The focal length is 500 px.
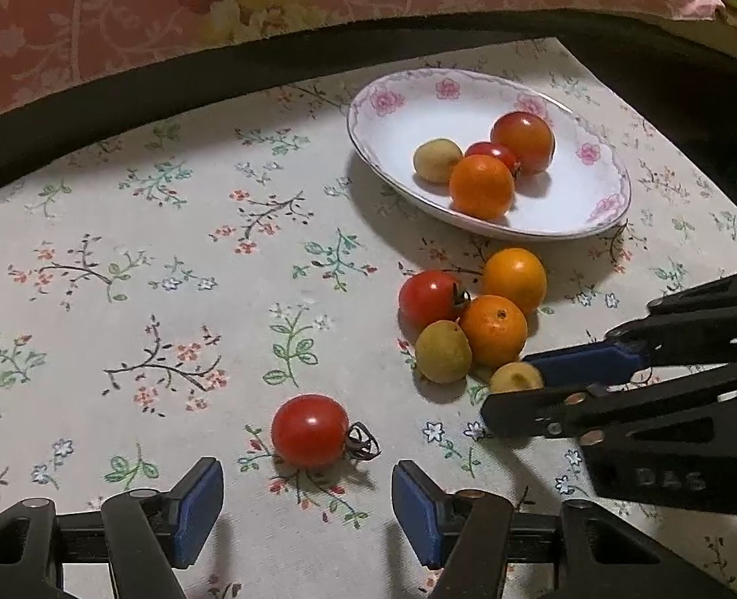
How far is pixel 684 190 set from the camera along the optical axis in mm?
350

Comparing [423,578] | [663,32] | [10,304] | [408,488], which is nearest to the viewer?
[408,488]

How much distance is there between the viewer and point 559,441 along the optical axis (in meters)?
0.202

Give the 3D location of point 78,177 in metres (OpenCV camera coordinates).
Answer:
(-0.186, -0.086, 0.279)

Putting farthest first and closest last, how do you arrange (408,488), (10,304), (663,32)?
1. (663,32)
2. (10,304)
3. (408,488)

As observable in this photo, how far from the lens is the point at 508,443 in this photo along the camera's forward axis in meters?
0.199

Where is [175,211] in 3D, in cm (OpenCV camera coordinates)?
(-11.0, -5.3, 26.8)

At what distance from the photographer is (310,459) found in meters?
0.170

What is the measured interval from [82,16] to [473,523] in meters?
0.347

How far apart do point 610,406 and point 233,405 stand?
0.471 ft

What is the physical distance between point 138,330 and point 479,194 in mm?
186

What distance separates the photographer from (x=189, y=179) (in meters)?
0.289

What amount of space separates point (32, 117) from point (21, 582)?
1.066 ft

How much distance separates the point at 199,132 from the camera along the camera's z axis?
319 mm

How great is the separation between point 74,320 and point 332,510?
15.3 centimetres

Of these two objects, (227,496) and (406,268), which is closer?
(227,496)

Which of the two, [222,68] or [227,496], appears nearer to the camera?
[227,496]

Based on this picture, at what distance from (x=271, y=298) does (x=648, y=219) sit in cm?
26.8

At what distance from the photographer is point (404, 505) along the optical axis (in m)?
0.126

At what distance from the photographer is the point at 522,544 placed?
89 mm

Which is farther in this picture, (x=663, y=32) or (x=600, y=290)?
(x=663, y=32)

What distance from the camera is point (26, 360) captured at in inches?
7.62

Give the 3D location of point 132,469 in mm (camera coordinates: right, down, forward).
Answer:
(-92, 65, 171)
